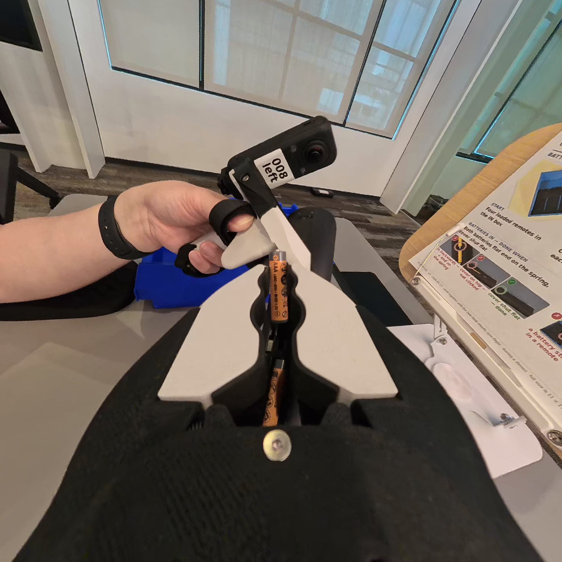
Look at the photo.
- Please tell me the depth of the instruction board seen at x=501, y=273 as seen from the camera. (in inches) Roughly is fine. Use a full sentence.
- Relative to the camera, the instruction board seen at x=501, y=273 sits at a depth of 10 in.
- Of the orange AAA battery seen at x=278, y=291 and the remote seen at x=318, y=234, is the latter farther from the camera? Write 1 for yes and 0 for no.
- 1
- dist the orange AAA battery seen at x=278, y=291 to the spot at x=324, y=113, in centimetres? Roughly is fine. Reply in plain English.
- Straight-line distance, the orange AAA battery seen at x=278, y=291 to the spot at x=324, y=113: 311 cm.
